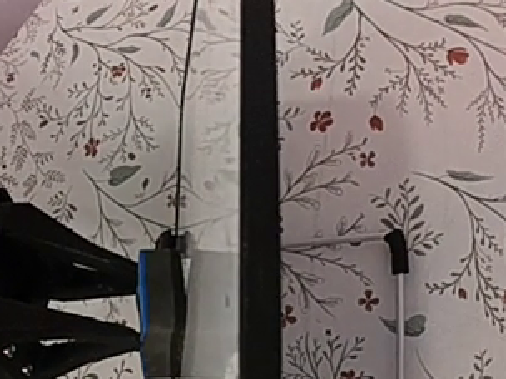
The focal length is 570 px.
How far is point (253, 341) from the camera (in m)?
0.078
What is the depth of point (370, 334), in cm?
33.5
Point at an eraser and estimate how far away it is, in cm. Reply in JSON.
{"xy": [162, 318], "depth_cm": 25.0}
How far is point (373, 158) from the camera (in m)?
0.357
